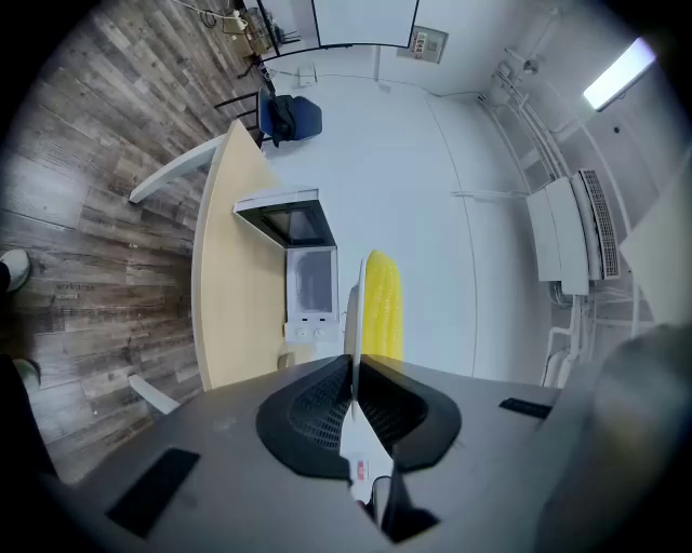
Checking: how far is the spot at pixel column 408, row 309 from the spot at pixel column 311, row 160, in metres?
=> 1.482m
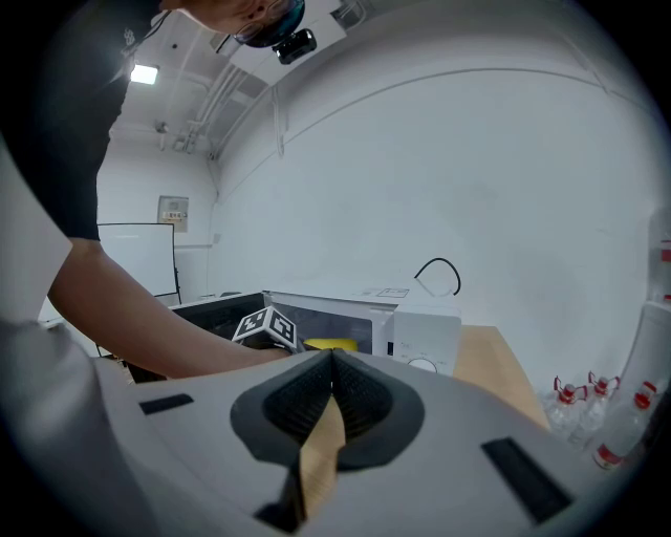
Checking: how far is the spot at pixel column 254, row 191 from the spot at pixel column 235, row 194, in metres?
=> 0.478m
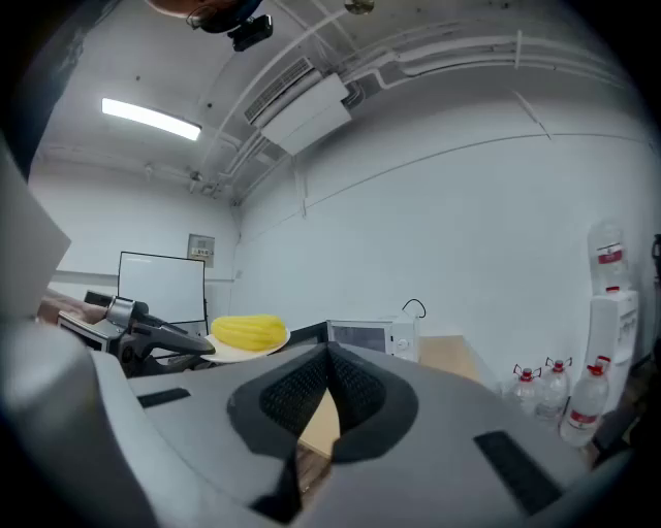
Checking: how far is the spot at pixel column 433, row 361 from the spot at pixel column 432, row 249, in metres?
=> 0.696m
